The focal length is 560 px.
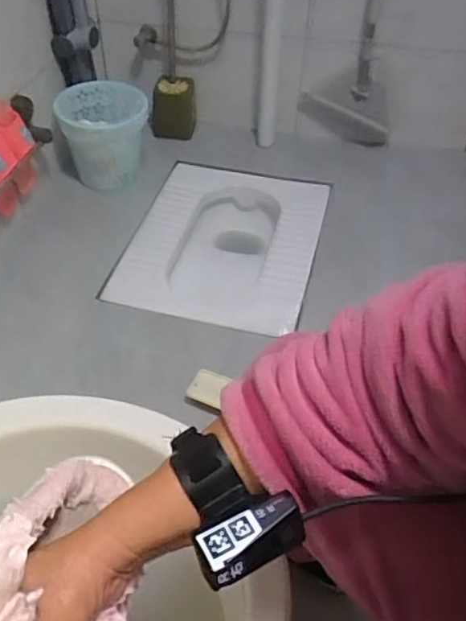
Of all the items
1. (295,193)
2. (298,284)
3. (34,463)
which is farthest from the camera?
(295,193)

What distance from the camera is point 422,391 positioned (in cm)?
32.9

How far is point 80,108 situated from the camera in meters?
1.435

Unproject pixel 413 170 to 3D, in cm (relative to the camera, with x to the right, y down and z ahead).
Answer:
(49.3, -38.6, 158.2)

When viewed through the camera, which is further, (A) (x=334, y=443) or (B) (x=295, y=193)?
(B) (x=295, y=193)

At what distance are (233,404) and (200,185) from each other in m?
1.191

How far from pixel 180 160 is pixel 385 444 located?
4.279ft

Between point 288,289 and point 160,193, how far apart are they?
0.441 meters

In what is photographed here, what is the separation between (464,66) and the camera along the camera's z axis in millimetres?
1469

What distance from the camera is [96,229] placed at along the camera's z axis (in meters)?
1.439

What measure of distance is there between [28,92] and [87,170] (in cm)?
22.5

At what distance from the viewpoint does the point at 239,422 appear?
14.77 inches

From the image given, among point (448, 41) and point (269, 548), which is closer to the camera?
point (269, 548)

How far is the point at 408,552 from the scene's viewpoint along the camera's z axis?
18.00 inches

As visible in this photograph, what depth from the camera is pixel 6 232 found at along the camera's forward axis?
1.260 m

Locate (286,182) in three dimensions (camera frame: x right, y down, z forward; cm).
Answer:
(14.1, -34.4, 152.1)

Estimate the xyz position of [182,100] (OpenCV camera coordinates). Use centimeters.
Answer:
(-14.5, -59.9, 159.9)

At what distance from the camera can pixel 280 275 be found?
4.273 feet

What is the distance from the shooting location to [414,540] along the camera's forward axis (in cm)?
45.5

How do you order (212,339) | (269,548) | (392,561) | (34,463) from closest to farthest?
(269,548), (392,561), (34,463), (212,339)

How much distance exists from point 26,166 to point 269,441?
1159 millimetres

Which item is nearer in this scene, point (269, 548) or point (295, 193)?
point (269, 548)

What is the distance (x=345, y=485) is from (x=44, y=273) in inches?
42.81
